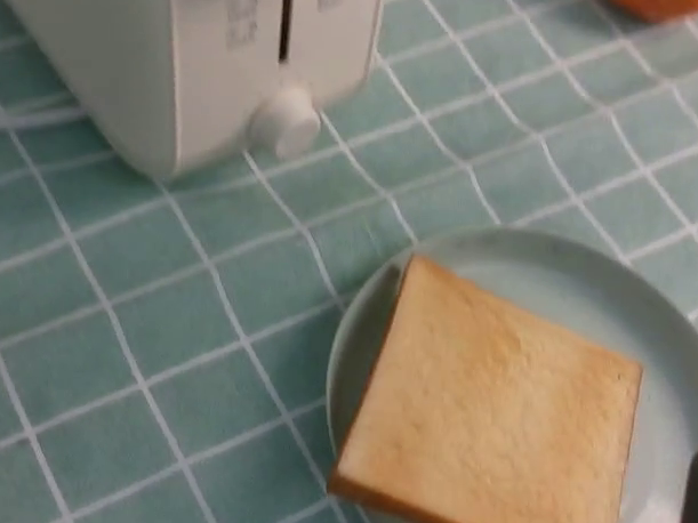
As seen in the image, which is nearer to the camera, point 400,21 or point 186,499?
point 186,499

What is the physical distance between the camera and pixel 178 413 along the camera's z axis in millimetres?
421

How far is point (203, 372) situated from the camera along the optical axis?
1.419ft

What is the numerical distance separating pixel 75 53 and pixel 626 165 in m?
0.266

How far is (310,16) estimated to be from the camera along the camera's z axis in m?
0.415

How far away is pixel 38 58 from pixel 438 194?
197mm

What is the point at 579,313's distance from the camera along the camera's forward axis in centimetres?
44.6

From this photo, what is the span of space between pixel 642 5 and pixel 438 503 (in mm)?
310

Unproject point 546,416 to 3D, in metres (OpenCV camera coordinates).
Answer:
(0.075, 0.059, 0.392)

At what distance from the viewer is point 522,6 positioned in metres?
0.561

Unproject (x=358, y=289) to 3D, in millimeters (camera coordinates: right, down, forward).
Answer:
(4, 12, 458)

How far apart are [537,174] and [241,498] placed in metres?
0.211

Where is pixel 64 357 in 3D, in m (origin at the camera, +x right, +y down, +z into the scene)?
(-0.117, 0.040, 0.424)

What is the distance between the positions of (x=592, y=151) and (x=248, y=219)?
0.573 ft

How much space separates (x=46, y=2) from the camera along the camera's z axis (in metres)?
0.426

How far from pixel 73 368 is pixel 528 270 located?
19.8cm

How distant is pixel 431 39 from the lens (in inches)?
21.10

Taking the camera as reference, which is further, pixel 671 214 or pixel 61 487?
pixel 671 214

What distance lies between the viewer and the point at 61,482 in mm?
398

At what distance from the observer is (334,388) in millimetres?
399
